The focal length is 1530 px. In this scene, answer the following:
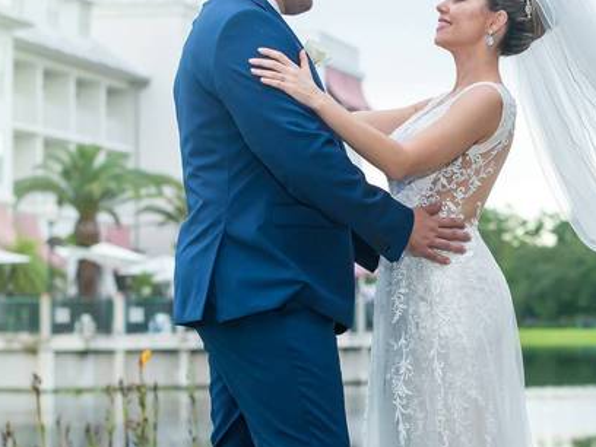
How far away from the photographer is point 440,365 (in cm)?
423

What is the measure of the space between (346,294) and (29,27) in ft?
171

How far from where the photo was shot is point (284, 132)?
12.6 feet

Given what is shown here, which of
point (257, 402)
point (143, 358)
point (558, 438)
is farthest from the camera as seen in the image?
point (558, 438)

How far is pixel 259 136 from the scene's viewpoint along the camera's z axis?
386 cm

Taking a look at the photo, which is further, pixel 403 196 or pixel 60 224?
pixel 60 224

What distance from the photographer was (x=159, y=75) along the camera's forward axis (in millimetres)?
66811

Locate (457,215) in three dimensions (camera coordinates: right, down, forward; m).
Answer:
(0.45, -0.02, 4.26)

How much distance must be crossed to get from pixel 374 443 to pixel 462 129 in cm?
92

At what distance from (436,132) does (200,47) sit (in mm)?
688

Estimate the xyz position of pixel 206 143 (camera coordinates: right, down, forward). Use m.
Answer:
(-0.23, -0.20, 4.00)

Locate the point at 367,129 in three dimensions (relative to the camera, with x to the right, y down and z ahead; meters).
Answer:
(0.18, -0.25, 4.06)

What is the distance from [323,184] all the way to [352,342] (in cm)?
4107

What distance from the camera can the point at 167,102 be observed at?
66173 millimetres

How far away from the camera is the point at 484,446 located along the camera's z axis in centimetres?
421

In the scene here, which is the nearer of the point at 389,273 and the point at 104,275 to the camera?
the point at 389,273

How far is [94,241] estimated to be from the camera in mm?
50843

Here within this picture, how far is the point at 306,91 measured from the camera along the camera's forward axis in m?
3.92

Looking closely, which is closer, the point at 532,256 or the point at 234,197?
the point at 234,197

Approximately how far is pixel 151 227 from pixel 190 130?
64.9 m

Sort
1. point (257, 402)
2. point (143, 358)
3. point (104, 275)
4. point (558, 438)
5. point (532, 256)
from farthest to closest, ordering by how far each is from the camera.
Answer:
point (104, 275), point (532, 256), point (558, 438), point (143, 358), point (257, 402)

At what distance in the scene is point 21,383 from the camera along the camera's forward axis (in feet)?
132

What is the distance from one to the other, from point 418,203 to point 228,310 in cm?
73
